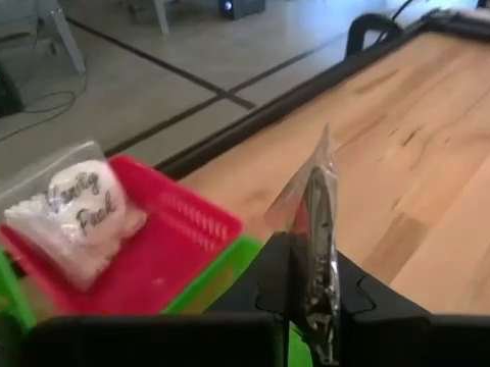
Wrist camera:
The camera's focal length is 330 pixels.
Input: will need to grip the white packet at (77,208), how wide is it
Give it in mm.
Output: about 91 mm
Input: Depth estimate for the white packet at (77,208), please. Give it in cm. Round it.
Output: about 25 cm
